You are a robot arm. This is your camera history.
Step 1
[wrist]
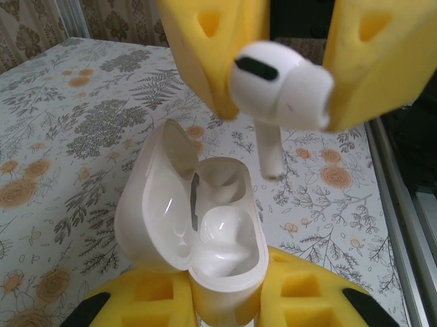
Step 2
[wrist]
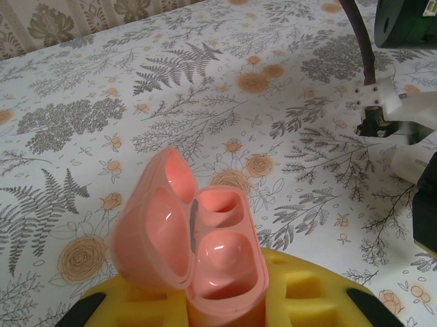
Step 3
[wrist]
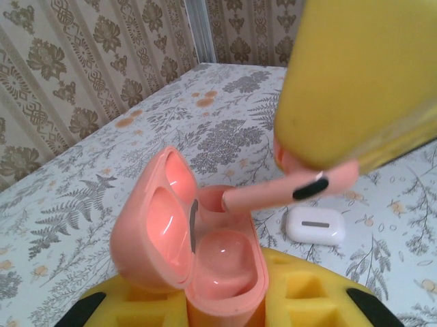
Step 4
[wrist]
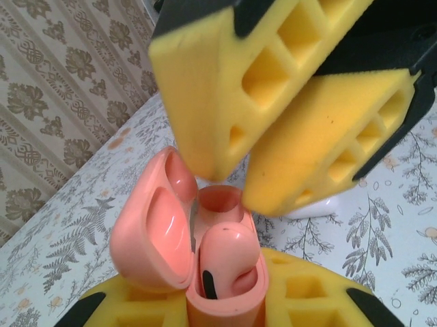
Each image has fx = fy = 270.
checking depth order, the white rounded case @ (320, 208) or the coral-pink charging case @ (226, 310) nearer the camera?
That's the coral-pink charging case.

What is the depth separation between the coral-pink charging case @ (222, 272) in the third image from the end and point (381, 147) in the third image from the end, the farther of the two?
About 22.4 cm.

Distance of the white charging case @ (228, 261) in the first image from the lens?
7.2 cm from the camera.

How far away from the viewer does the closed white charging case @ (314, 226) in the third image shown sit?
27.3 cm, roughly.

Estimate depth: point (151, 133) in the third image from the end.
The depth is 31.5 cm.

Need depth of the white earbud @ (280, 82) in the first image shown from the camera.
Maybe 4.9 cm.

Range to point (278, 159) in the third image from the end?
Depth: 29.0 cm.

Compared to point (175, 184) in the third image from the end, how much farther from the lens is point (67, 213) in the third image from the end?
It's 16.0 cm farther away.

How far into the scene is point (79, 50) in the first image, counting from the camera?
Looks like 63.5 cm.

